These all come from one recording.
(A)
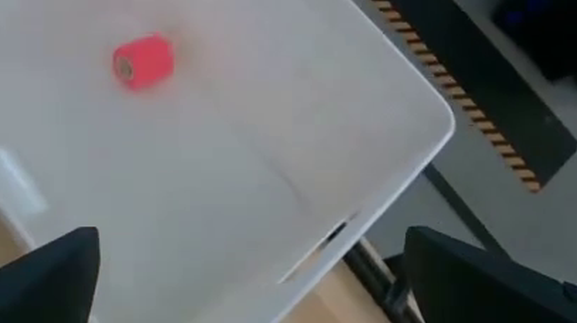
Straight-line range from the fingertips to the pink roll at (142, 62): 41.9cm.
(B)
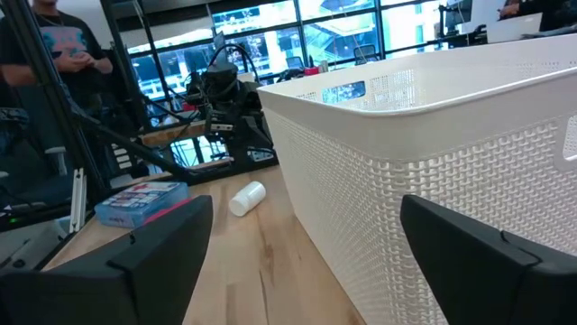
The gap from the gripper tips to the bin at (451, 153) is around 7.9cm.
